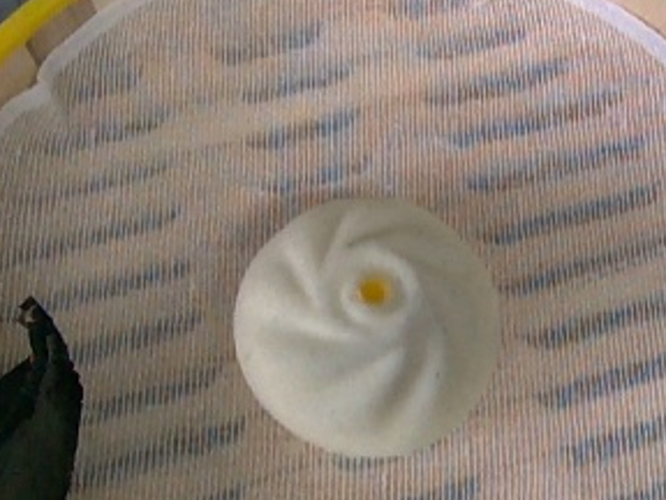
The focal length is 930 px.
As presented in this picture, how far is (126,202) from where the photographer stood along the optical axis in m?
0.230

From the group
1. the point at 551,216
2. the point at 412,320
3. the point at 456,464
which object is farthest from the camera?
the point at 551,216

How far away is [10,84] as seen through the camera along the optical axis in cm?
21.1

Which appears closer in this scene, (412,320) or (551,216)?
(412,320)

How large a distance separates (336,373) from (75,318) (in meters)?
0.070

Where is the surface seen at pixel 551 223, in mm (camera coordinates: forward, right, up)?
(231, 55, 7)

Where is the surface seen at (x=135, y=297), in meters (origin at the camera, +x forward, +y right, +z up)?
(0.221, -0.046, -0.011)

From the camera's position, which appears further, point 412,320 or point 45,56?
point 45,56

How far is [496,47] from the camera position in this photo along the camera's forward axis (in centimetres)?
24.5

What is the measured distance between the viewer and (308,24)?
0.244 m

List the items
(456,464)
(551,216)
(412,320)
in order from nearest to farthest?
(412,320)
(456,464)
(551,216)

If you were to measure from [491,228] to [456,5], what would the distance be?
6.3 centimetres

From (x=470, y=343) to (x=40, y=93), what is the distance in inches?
4.60

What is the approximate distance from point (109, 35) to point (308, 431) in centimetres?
10.8

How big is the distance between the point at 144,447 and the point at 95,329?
0.099ft

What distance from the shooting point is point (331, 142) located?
9.34 inches

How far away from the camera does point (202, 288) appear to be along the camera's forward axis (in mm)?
222

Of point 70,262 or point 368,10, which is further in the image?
point 368,10

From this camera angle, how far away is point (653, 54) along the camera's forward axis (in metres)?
0.231

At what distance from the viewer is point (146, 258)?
0.738 feet

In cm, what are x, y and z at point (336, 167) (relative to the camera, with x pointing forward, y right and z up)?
(23.5, 0.1, 2.1)

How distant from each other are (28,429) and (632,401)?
0.161 metres

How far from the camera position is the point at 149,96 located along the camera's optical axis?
236 millimetres
